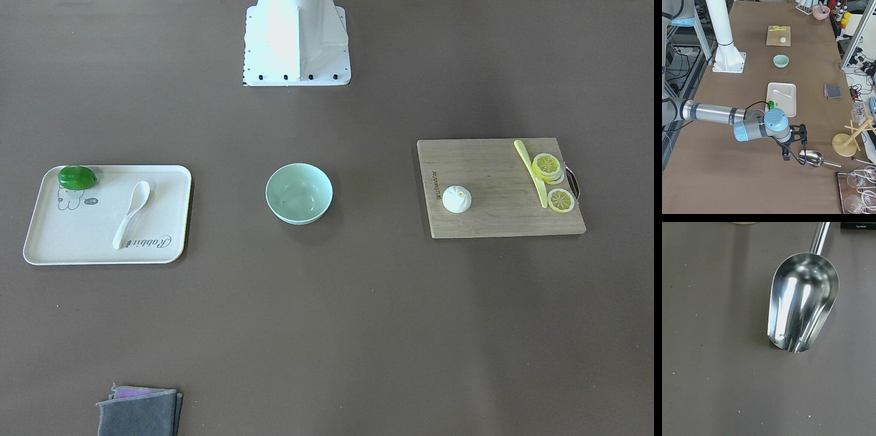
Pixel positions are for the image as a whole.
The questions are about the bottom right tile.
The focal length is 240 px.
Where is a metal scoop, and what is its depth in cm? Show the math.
Position in the image: (802, 307)
Opposite edges: (783, 261), (839, 286)
Apparent size = √((839 − 783)² + (286 − 261)²) = 61 px
Real size ≈ 8.9 cm
Distance from the camera = focal length × real size ÷ apparent size = 240 × 8.9 ÷ 61 = 35.0 cm
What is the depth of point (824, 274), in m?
0.357
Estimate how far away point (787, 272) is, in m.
0.360
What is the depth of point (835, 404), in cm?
34.9
